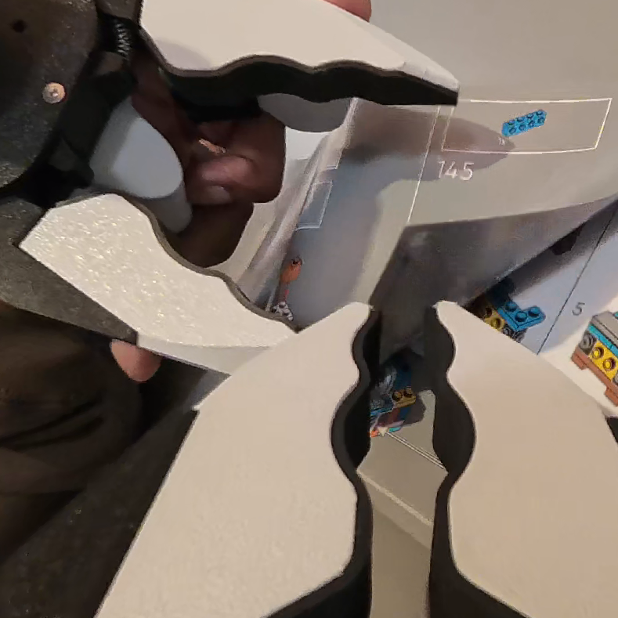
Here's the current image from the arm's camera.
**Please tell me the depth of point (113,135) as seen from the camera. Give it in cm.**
20.6 centimeters

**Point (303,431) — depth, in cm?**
9.2 centimeters

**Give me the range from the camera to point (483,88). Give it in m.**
0.249 meters

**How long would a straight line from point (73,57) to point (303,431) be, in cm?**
14.1 centimeters

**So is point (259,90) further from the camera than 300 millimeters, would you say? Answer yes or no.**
no

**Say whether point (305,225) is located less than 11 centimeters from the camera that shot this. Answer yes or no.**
no

